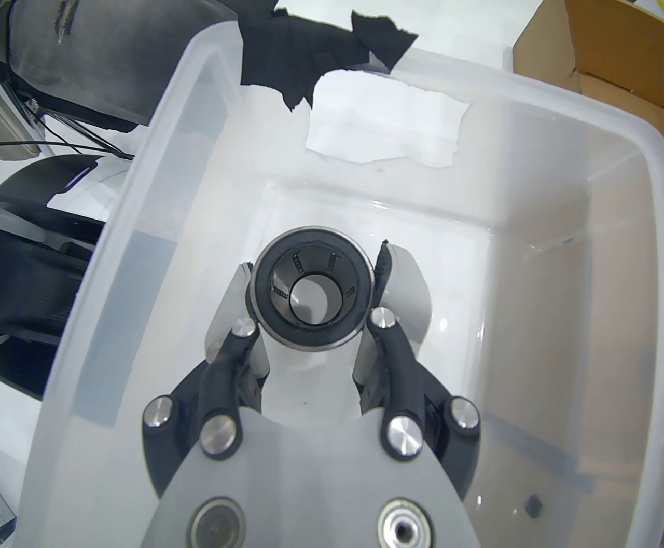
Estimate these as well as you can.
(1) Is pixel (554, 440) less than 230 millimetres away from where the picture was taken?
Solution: Yes
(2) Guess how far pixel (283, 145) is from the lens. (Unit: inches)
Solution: I'd say 6 inches.
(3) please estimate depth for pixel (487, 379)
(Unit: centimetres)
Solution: Close to 15 centimetres.
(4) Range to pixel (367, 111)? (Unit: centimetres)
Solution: 11 centimetres, roughly.
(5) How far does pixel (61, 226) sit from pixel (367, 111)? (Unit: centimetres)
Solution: approx 60 centimetres
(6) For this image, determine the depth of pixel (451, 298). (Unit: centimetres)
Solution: That's 17 centimetres.
